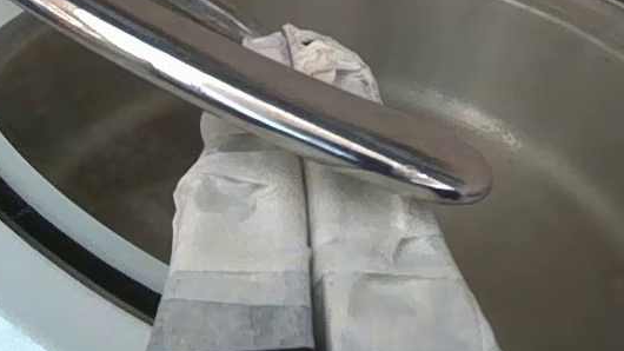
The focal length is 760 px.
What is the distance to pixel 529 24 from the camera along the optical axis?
34.1 centimetres

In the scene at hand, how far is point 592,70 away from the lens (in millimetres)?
329

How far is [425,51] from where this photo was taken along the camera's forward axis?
35.8 centimetres

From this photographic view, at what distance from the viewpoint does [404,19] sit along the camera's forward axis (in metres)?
0.353
